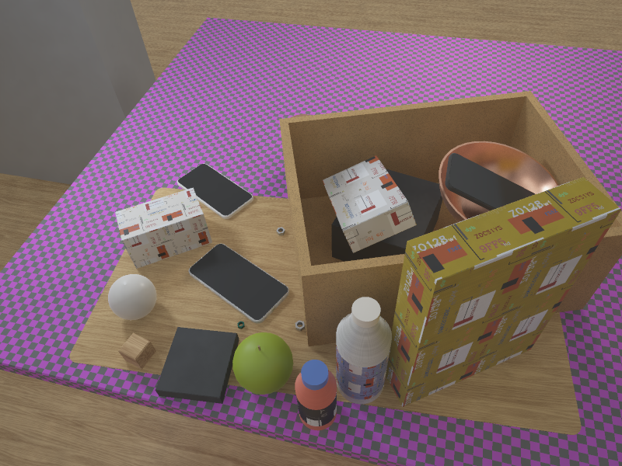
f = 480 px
Along the camera's viewing axis, the ball @ <132, 297> is 67.4 cm out.
Along the camera's viewing axis, the box @ <163, 227> is 74.3 cm out.
Along the camera's viewing axis, the phone @ <481, 184> is 67.3 cm out.
Along the camera's viewing axis, the spot at pixel <308, 213> is 84.0 cm out.
